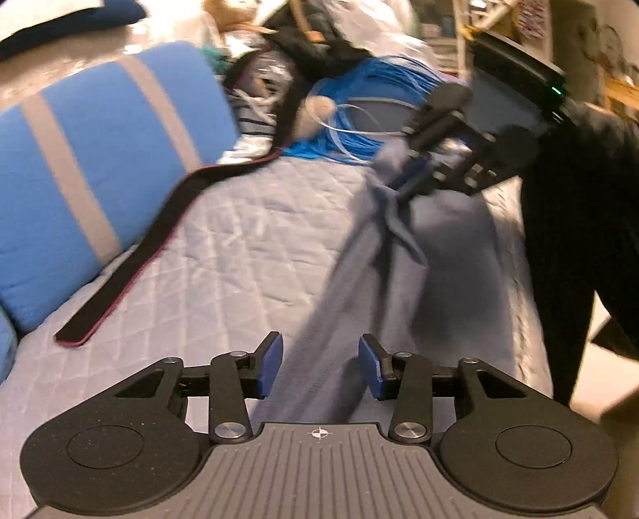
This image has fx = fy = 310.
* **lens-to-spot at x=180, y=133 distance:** 47.9 cm.
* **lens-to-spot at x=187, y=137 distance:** 49.3 cm.
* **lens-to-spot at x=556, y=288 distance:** 28.8 cm.
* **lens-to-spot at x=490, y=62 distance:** 19.5 cm.
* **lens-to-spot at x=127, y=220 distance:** 40.2 cm.
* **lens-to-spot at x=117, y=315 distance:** 30.5 cm.
